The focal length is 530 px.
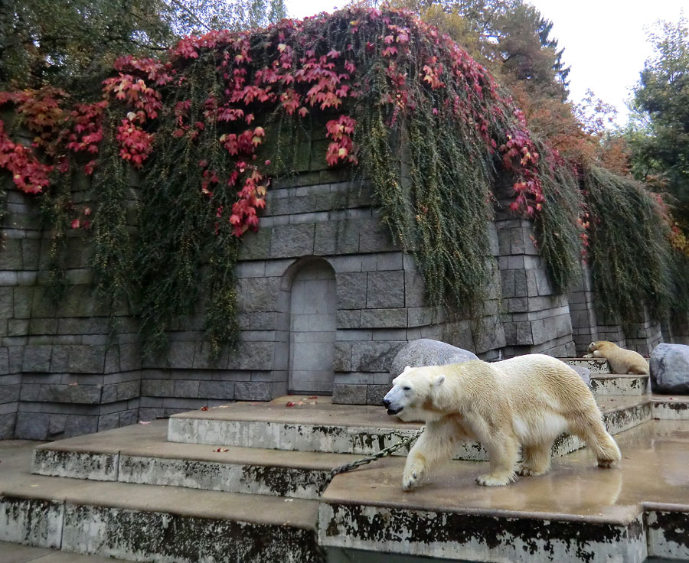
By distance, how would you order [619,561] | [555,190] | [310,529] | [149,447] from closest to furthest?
[619,561], [310,529], [149,447], [555,190]

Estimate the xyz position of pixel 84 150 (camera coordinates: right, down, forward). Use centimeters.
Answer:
(-345, -174, 704)

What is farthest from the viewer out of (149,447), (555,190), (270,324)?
(555,190)

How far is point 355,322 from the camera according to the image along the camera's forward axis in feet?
19.8

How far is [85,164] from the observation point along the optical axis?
7.10 metres

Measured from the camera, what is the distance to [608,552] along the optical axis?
92.7 inches

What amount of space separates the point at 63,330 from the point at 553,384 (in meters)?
6.07

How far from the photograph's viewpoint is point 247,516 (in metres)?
3.35

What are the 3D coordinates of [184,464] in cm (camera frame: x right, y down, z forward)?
(-125, 142, 412)

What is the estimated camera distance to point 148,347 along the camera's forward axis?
6707 mm

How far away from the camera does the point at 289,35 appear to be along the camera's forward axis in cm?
675

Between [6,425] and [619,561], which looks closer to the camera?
[619,561]

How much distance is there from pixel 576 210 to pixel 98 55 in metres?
7.79

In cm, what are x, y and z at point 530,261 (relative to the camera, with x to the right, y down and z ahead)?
(280, -30, 796)

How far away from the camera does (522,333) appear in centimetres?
768

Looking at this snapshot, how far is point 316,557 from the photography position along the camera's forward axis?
10.1ft

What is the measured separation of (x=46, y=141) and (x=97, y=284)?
2220 millimetres

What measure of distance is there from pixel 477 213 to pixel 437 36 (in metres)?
2.35

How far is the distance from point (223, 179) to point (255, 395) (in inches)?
107

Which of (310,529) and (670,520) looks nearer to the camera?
(670,520)

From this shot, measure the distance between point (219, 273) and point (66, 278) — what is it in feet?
6.74

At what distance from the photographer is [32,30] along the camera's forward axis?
748 centimetres

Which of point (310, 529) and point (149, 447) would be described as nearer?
point (310, 529)
